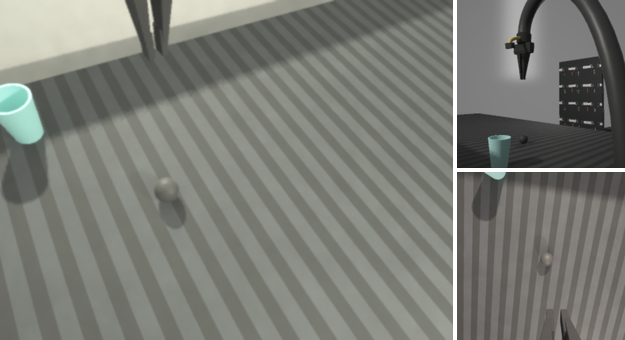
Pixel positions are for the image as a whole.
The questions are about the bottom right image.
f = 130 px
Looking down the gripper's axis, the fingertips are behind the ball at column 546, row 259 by 9.4 inches.
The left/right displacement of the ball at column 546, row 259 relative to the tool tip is 0.6 inches to the left.
